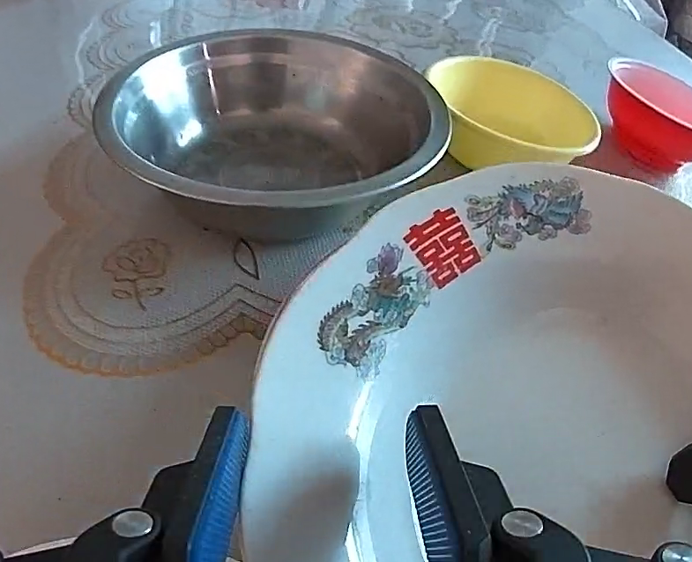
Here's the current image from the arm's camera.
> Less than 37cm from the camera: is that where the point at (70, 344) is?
yes
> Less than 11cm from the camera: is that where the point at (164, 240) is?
no
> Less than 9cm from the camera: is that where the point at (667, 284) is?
no
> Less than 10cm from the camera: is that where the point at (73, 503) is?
no
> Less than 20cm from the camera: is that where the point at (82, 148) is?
no
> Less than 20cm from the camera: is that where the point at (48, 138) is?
no
